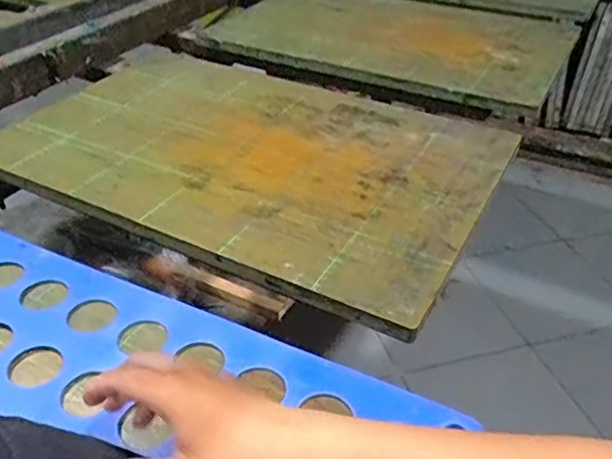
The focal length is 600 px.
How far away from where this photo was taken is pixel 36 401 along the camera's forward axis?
1.384 ft

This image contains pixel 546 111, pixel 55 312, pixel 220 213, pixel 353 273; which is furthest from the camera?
pixel 546 111

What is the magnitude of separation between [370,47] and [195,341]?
2.557ft

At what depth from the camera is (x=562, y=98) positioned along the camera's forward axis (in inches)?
100.96

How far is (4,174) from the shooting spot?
0.676m

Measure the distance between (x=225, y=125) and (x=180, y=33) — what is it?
1.317ft

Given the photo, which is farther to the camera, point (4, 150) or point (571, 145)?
point (571, 145)

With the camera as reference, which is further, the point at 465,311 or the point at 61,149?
the point at 465,311

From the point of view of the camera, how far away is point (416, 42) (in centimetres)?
105.4

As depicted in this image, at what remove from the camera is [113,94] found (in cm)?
87.8

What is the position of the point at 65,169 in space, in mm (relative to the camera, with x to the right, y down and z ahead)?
(-277, -69, 677)

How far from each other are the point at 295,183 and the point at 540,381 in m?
1.326

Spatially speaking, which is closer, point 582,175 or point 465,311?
point 465,311

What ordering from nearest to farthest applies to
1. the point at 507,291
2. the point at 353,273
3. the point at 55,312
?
the point at 55,312 → the point at 353,273 → the point at 507,291

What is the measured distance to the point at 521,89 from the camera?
96.2 centimetres

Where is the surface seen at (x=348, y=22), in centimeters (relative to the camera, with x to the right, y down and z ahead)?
(8.2, -40.0, 116.1)

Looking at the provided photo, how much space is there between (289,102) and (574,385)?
140.1cm

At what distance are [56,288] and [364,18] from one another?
854mm

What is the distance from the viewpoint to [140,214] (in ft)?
2.027

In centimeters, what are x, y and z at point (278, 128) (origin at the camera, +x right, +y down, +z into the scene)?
(-3.7, -13.3, 78.5)

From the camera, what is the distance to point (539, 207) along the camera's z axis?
7.747 feet

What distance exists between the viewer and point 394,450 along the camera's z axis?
305 mm

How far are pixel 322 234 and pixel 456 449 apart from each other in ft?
1.037
